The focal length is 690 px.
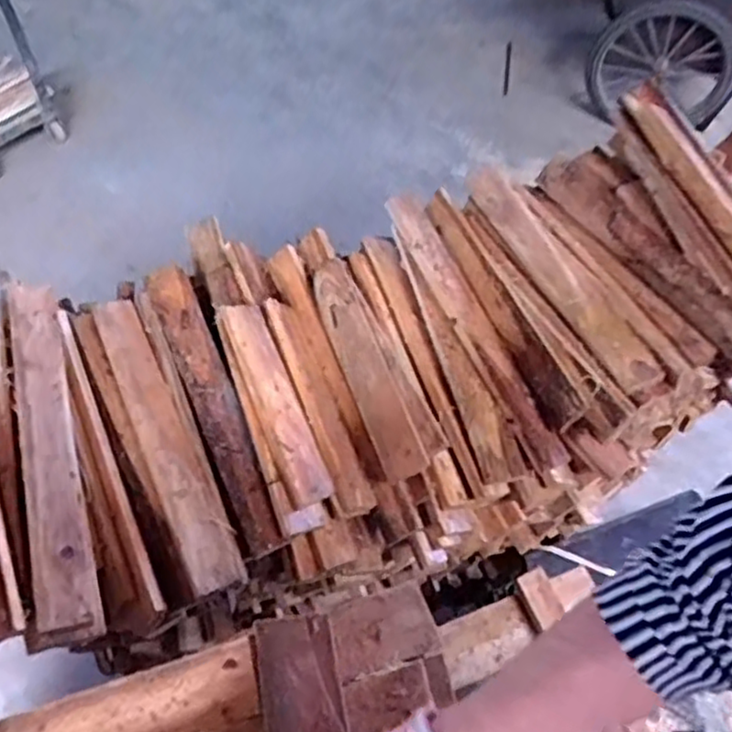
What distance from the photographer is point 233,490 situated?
3.208 ft

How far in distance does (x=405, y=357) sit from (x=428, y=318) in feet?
0.309

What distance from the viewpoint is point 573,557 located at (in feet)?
5.180

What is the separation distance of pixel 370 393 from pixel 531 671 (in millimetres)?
701

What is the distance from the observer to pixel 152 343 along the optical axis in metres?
1.095

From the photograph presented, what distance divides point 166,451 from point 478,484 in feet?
1.488

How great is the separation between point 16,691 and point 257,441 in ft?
5.640

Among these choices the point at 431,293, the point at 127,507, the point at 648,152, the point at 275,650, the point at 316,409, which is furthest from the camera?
the point at 648,152

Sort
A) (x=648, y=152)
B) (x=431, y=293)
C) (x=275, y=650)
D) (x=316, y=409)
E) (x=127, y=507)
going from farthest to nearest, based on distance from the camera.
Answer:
(x=648, y=152)
(x=431, y=293)
(x=316, y=409)
(x=127, y=507)
(x=275, y=650)

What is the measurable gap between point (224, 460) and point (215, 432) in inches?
1.83

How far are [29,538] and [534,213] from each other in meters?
0.953

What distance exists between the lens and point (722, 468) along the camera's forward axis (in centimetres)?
238.8

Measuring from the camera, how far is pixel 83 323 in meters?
1.106

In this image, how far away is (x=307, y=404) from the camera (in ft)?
3.375

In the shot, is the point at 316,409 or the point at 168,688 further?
the point at 316,409

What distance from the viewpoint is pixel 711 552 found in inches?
13.63

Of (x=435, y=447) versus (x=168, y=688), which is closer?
(x=168, y=688)

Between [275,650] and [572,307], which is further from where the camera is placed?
[572,307]

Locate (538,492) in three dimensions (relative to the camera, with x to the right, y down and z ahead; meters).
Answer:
(0.260, 0.190, 1.035)

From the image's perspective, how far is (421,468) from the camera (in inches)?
39.01

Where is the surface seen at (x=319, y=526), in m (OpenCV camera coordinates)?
(-0.065, 0.226, 0.965)

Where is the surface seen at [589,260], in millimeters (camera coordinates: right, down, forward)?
(371, -176, 1144)

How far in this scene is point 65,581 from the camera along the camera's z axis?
2.720ft
